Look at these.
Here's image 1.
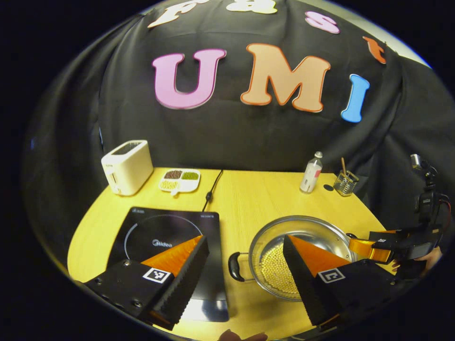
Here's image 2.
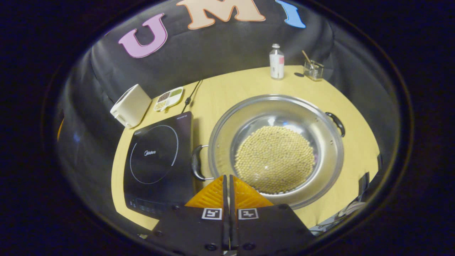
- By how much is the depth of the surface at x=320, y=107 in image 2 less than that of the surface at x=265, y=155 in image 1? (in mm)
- 333 mm.
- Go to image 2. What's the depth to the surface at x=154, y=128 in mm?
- 310 mm.
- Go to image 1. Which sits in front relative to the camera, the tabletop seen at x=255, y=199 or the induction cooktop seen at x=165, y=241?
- The induction cooktop.
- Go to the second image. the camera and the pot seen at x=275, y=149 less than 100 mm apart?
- No.
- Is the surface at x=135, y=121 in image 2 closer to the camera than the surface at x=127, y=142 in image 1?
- Yes.
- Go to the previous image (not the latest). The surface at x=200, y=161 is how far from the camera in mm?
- 654 mm.
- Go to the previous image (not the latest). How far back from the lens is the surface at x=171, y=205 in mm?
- 465 mm.
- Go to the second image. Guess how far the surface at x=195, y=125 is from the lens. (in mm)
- 363 mm.
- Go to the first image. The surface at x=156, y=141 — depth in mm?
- 598 mm.
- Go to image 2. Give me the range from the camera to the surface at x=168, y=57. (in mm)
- 392 mm.
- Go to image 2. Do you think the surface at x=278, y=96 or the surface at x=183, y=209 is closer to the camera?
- The surface at x=183, y=209.
